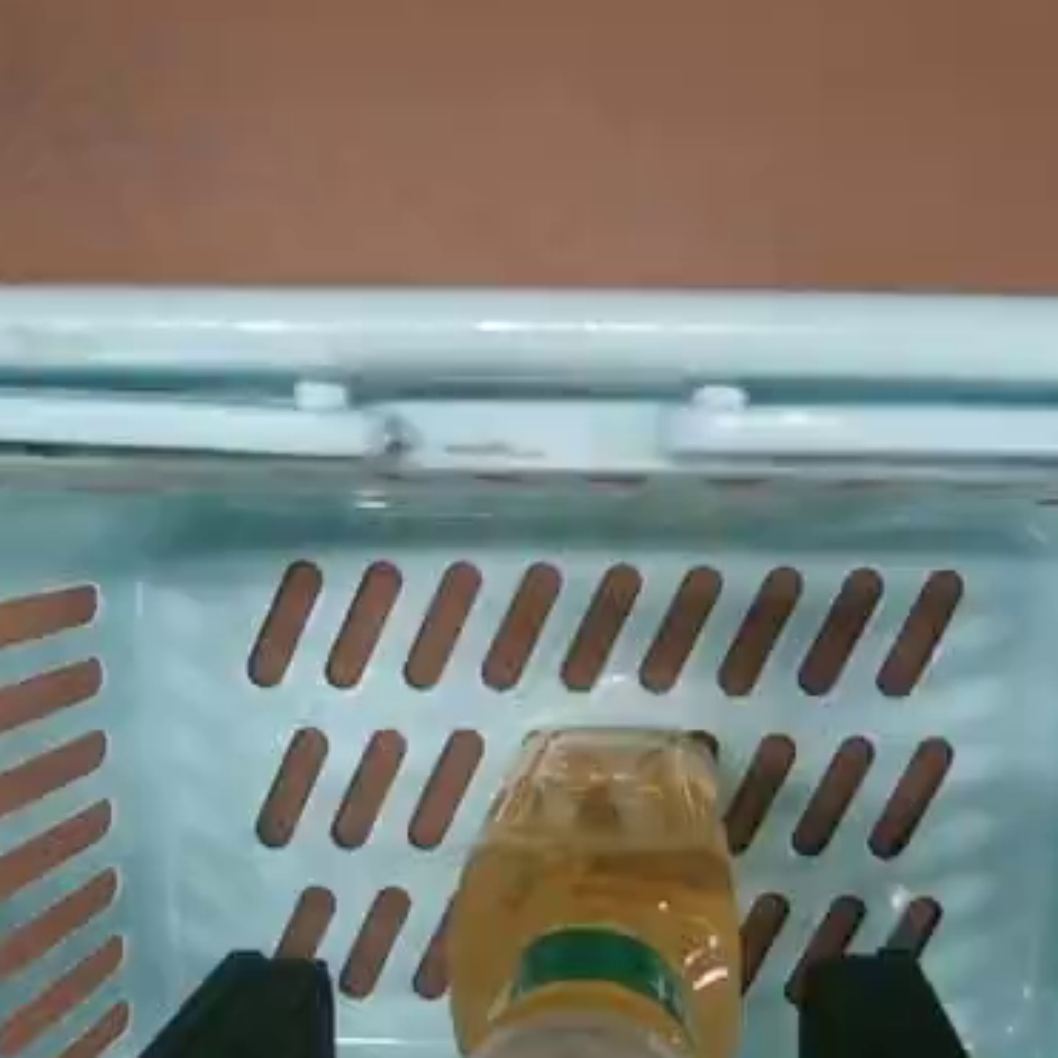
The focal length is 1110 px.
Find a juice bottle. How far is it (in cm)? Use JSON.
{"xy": [594, 908], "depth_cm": 20.7}
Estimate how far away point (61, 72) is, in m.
0.283
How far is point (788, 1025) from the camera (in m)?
0.324
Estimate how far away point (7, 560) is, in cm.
24.7
